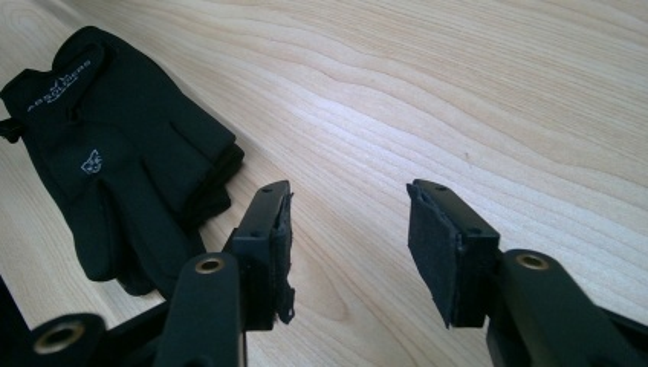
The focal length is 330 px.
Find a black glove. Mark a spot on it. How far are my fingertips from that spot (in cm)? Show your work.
Where the fingertips would meet: at (349, 202), depth ≈ 11.2 cm
Black glove: at (136, 156), depth ≈ 19.5 cm
Forward = object depth − fingertip depth = 19.5 − 11.2 = 8.3 cm
Right of the fingertips ≈ -11.9 cm
Down from the fingertips ≈ -2.2 cm
Total distance = √(forward² + right² + down²) = √(8.3² + (-11.9)² + (-2.2)²) = 14.7 cm
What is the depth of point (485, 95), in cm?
19.0
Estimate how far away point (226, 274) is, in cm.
6.4
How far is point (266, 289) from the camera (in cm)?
7.3
